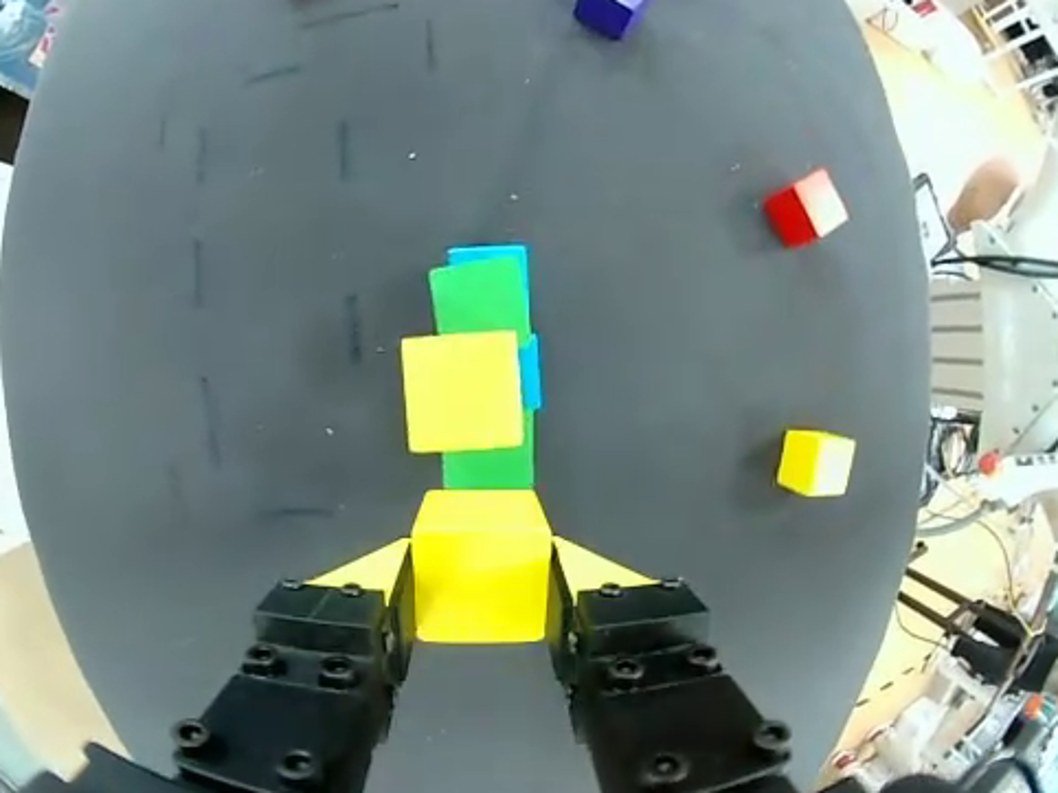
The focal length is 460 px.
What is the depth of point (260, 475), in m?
0.210
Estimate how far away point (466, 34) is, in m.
0.200
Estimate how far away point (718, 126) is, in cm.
20.2
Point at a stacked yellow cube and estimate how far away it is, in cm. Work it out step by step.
Pixel: (464, 389)
Edge pixels: (458, 335), (467, 451)
Apparent span = √((467 - 458)² + (451 - 335)²) = 116 px
True span ≈ 3.0 cm
Distance from the camera = focal length · true span / apparent span = 460 · 3.0 / 116 = 11.9 cm
